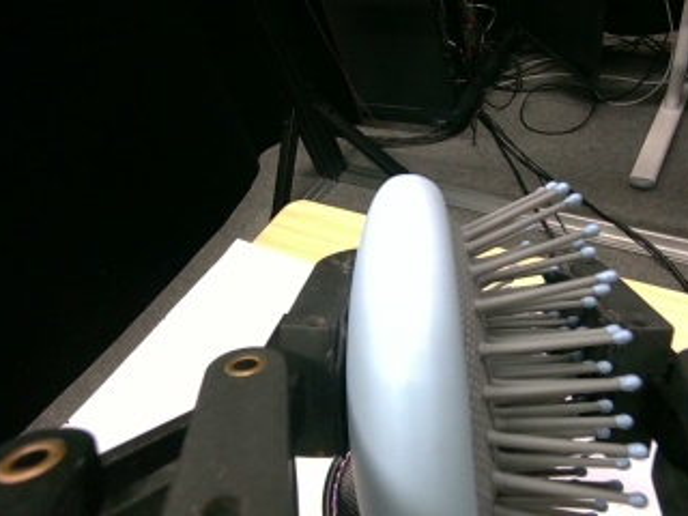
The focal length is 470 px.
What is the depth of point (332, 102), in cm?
149.0
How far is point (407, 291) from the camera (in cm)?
7.4
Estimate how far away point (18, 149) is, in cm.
91.0
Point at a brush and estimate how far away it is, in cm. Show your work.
Position in the image: (482, 388)
Edge pixels: (347, 345), (633, 345)
Size in the image = 633 - 347 = 286 px
Actual size ≈ 4.7 cm
Depth = focal length * actual size / size in the image = 470 * 4.7 / 286 = 7.7 cm
